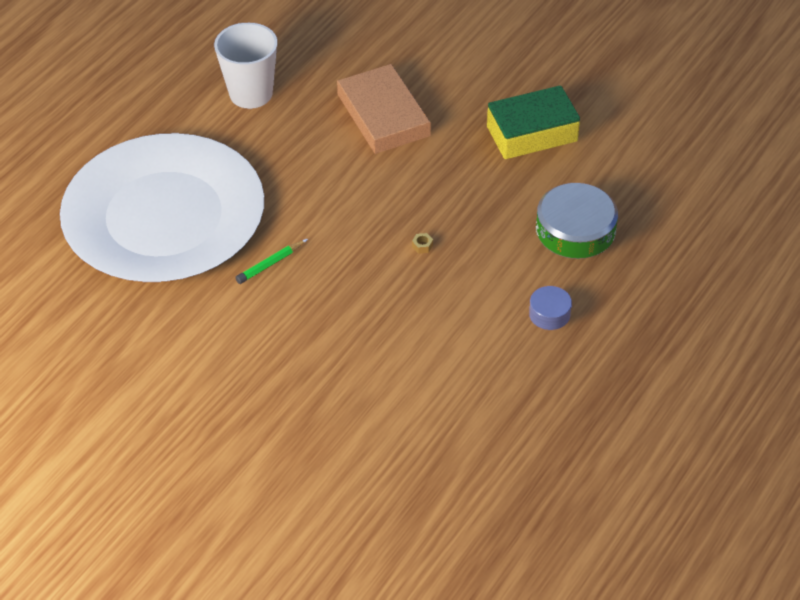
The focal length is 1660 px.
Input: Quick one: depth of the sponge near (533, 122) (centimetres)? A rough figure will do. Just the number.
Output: 183
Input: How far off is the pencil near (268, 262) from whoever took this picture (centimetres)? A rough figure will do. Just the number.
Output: 174
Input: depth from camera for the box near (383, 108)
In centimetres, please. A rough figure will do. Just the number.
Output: 187
